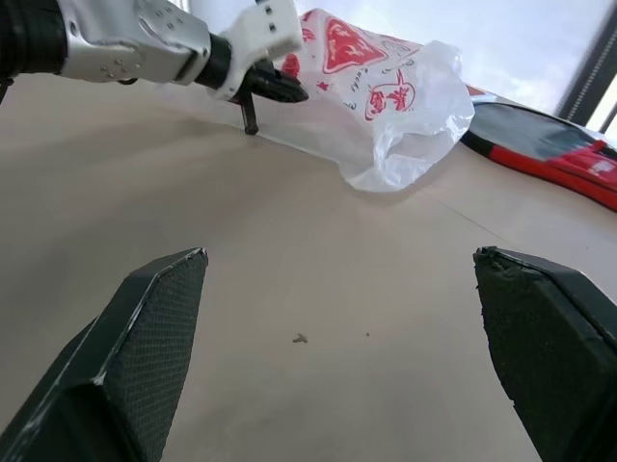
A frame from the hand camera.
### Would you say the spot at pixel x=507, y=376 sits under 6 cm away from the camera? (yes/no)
no

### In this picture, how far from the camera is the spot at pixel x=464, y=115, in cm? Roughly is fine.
The camera is 39 cm from the spot at pixel x=464, y=115.

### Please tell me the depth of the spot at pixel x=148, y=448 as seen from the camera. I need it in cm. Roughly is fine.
Depth: 7 cm.

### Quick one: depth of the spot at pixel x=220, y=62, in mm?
Its depth is about 346 mm.

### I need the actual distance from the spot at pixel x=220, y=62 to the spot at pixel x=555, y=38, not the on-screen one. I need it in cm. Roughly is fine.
Approximately 72 cm.

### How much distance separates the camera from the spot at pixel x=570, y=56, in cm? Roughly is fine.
Roughly 72 cm.

